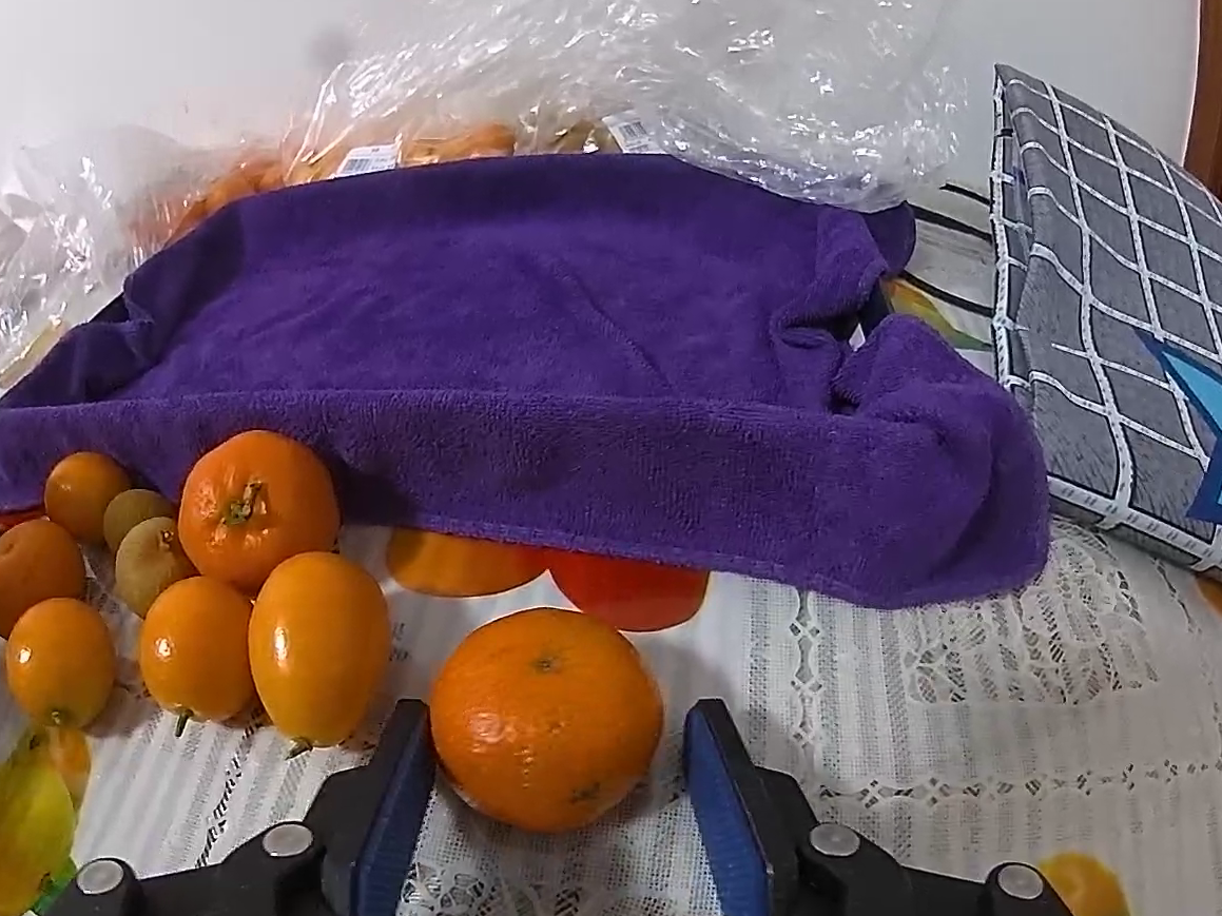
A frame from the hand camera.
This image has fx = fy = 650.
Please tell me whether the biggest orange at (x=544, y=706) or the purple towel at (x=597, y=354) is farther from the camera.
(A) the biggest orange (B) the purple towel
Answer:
B
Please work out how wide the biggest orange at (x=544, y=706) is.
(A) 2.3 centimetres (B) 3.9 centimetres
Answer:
B
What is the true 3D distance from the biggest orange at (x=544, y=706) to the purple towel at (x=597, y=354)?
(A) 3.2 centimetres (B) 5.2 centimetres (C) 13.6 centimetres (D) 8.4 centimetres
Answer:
C
